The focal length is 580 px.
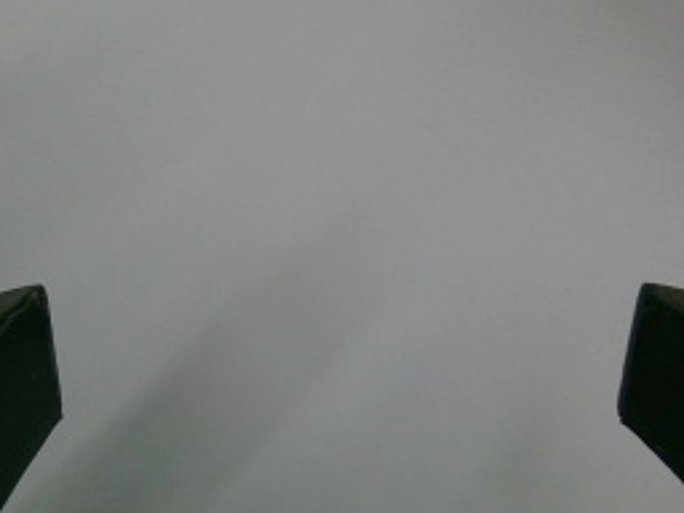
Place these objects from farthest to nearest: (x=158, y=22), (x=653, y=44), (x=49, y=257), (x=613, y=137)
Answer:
(x=653, y=44)
(x=613, y=137)
(x=158, y=22)
(x=49, y=257)

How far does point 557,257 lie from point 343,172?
0.246ft

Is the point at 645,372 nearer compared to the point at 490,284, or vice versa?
the point at 645,372

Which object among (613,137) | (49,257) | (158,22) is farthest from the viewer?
(613,137)

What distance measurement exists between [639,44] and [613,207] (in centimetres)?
9.3

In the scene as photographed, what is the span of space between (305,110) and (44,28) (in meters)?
0.087

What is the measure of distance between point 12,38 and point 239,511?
15.3 centimetres

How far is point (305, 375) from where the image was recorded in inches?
5.97

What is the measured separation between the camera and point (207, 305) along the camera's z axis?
0.151 m

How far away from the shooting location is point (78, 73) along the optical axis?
0.170m

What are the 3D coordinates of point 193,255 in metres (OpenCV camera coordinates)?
(-0.041, 0.000, 0.156)

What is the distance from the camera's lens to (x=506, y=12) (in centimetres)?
24.5

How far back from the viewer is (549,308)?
0.611ft

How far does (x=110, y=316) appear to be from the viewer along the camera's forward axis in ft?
0.466

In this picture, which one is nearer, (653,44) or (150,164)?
(150,164)

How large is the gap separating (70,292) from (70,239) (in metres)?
0.016

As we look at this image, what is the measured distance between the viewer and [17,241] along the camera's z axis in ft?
0.468

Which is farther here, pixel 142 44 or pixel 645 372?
pixel 142 44

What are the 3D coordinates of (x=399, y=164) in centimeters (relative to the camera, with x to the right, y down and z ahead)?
(1.8, -3.0, 19.3)

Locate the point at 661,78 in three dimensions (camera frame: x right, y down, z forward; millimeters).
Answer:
(131, -74, 256)

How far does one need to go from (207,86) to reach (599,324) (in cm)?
14.5

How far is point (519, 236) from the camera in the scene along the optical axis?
0.195 metres

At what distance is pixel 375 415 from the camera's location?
0.153 meters
